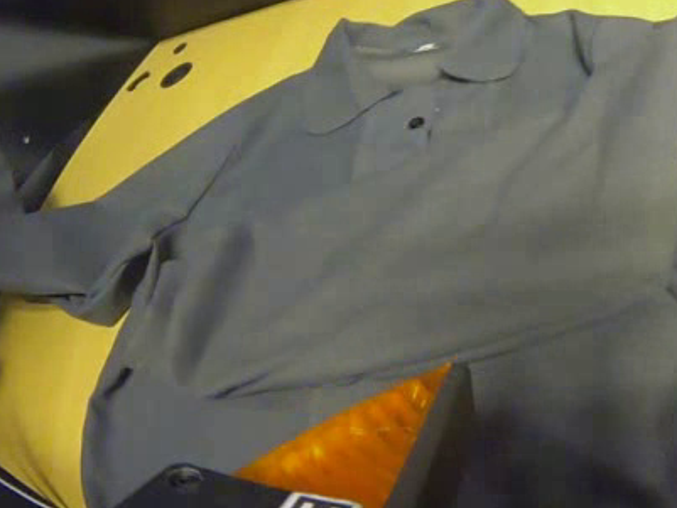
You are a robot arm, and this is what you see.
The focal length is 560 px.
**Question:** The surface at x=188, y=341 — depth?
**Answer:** 354 millimetres

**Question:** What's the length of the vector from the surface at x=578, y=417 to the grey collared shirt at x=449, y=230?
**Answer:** 151 millimetres

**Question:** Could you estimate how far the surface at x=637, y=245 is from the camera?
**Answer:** 245 millimetres

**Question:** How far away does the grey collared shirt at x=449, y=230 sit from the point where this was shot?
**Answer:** 329 millimetres

